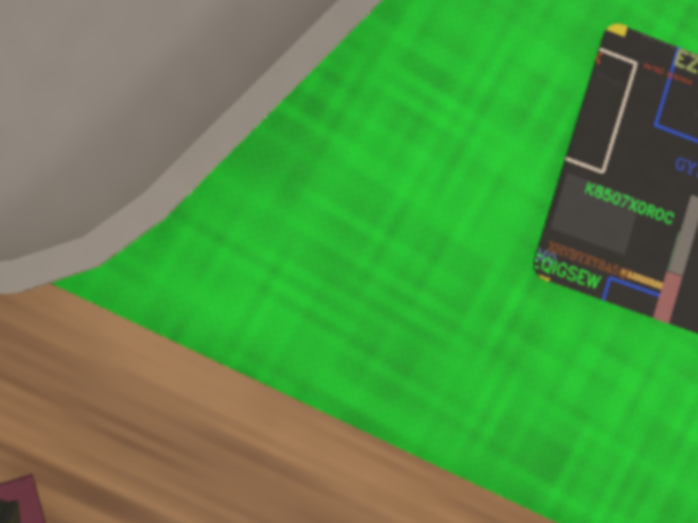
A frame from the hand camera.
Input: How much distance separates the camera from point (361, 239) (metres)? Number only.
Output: 0.197
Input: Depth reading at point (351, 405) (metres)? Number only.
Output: 0.196
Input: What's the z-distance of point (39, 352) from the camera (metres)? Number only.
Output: 0.182
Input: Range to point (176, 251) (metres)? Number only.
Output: 0.190
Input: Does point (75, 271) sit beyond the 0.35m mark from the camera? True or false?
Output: false
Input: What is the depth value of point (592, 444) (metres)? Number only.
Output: 0.206
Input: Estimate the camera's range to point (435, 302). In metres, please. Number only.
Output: 0.200
